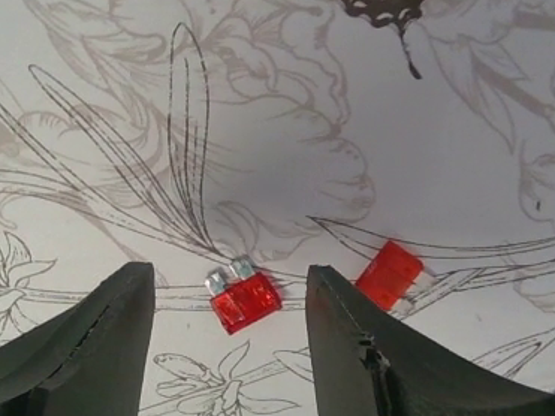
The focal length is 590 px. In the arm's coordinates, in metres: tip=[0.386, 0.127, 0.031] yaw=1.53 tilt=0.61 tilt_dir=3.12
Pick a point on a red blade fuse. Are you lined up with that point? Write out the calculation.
Red blade fuse: pixel (244, 295)
Where the gripper would land if lowered straight down: (220, 247)
Gap right in the picture ≈ 0.008 m
Gap up in the picture ≈ -0.014 m
Picture right, in the arm's axes = (cos(yaw), sin(yaw)) = (cos(1.53), sin(1.53)) = (0.041, 0.999)
Picture up, in the arm's axes = (-sin(yaw), cos(yaw)) = (-0.999, 0.041)
Move = gap right × picture right + gap up × picture up = 0.008 × (0.041, 0.999) + (-0.014) × (-0.999, 0.041) = (0.014, 0.007) m
Goal = tip + move = (0.386, 0.127) + (0.014, 0.007) = (0.400, 0.134) m
Distance to move = √(0.014² + 0.007²) = 0.016 m
Lined up (within 0.02 m)? 0.016 < 0.02, so yes
